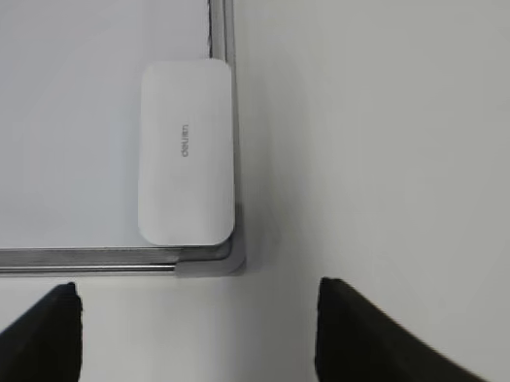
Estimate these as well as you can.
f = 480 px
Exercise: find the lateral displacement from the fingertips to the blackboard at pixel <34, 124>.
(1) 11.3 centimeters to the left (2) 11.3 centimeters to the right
1
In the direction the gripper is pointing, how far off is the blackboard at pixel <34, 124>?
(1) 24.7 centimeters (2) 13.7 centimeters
1
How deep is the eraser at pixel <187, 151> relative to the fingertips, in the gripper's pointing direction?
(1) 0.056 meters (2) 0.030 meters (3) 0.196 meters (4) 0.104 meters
3
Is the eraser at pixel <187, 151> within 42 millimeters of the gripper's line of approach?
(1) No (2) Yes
2
